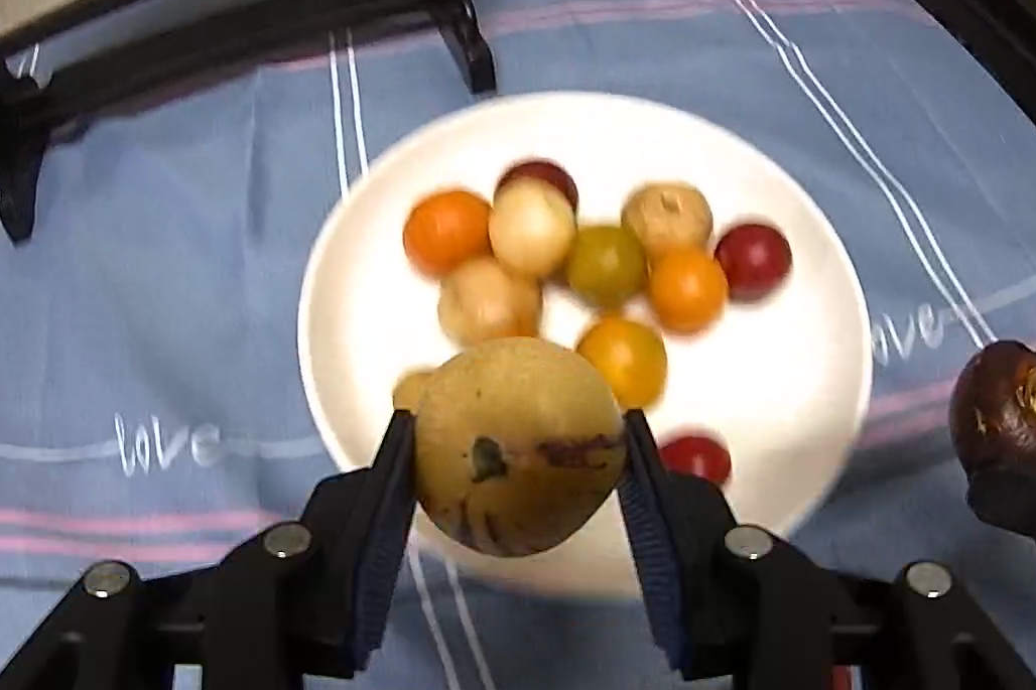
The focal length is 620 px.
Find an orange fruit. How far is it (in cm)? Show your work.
Pixel: (444, 230)
Endpoints: (429, 195), (464, 261)
Apparent size = √((464 − 429)² + (261 − 195)²) = 75 px
True size ≈ 3.3 cm
Depth = focal length × true size / apparent size = 620 × 3.3 / 75 = 27.3 cm
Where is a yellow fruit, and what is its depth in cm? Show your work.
Pixel: (517, 425)
Endpoints: (415, 446), (624, 446)
Apparent size = 624 − 415 = 209 px
True size ≈ 3.7 cm
Depth = focal length × true size / apparent size = 620 × 3.7 / 209 = 11.0 cm
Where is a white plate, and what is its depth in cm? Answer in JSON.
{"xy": [780, 380], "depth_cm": 26.3}
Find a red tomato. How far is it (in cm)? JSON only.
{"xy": [753, 252], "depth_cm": 26.6}
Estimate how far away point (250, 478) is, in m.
0.23
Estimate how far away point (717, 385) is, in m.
0.26
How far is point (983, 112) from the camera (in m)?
0.37
